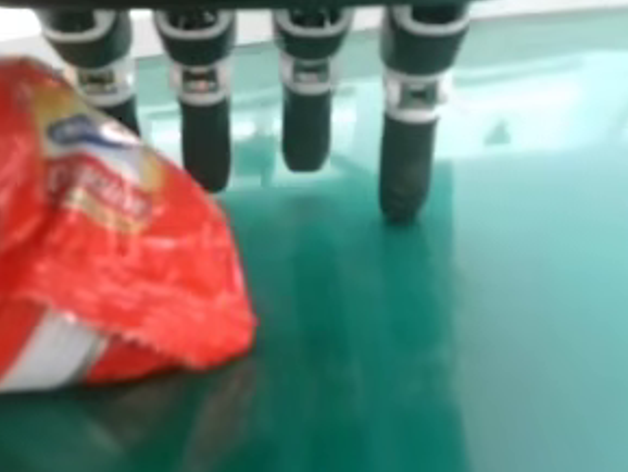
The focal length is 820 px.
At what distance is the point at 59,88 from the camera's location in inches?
4.29

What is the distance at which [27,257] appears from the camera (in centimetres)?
9.8

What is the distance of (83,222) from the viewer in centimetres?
10.4

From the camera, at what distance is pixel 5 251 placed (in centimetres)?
9.6

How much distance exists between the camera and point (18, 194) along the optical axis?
96 millimetres
